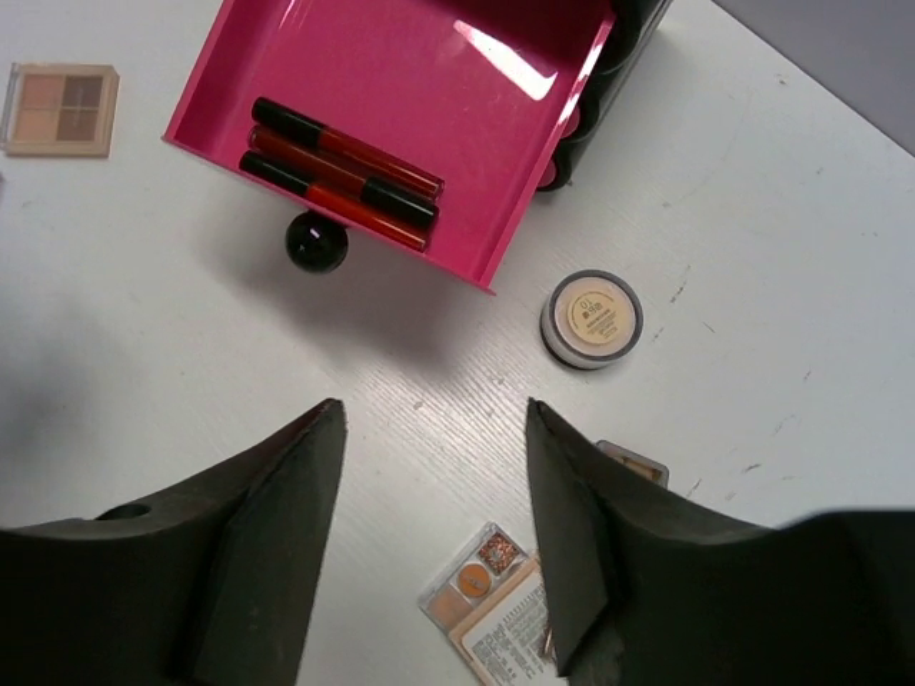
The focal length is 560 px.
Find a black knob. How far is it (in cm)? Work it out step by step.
Location: (316, 239)
Endpoints: (288, 233), (345, 255)
Size in pixels = √((345 − 288)² + (255 − 233)²) = 61 px
True size ≈ 2.9 cm
Depth = focal length × true size ÷ size in pixels = 560 × 2.9 ÷ 61 = 26.6 cm
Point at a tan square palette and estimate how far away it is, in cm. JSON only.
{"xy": [59, 110], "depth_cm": 39.0}
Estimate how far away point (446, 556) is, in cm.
34.1
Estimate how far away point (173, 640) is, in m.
0.065
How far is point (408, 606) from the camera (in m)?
0.332
